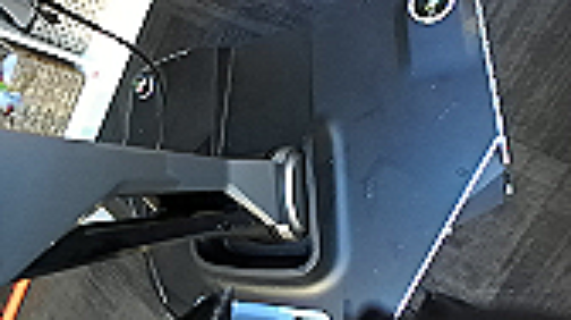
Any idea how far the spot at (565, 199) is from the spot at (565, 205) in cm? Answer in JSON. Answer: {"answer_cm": 1.2}
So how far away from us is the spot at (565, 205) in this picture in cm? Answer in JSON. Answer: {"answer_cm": 52.3}
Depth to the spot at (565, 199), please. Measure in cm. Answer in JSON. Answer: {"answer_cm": 52.4}
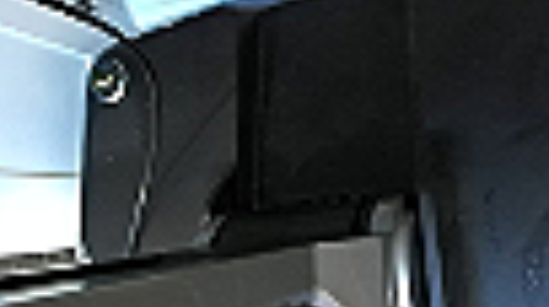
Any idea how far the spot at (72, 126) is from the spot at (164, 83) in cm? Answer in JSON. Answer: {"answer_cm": 22.4}
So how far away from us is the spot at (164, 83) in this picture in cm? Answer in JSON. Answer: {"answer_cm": 56.3}
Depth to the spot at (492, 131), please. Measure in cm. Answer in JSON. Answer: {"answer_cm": 37.8}
